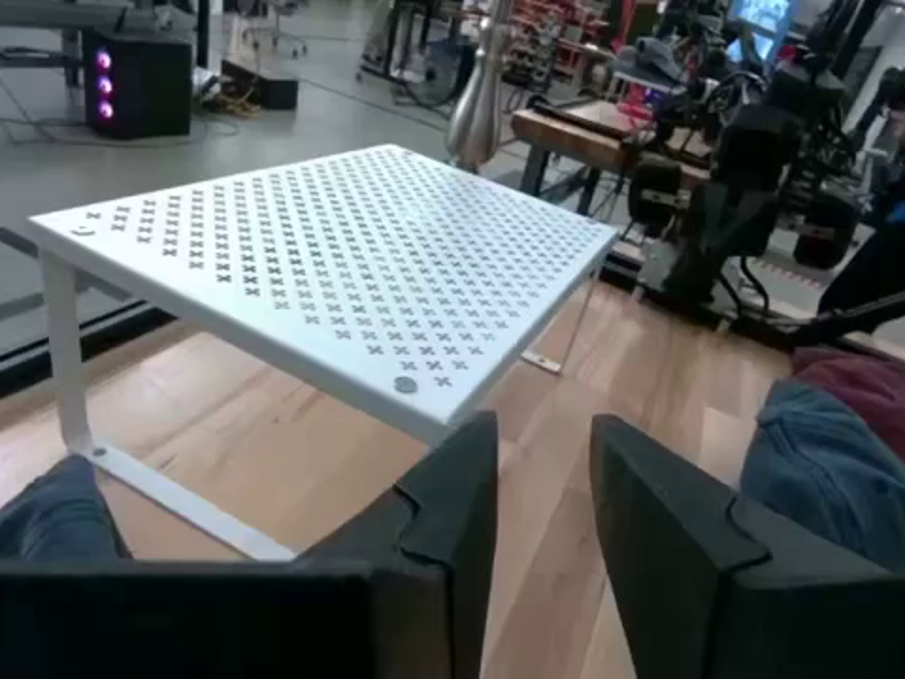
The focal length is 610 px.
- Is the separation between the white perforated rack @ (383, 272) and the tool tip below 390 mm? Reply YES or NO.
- YES.
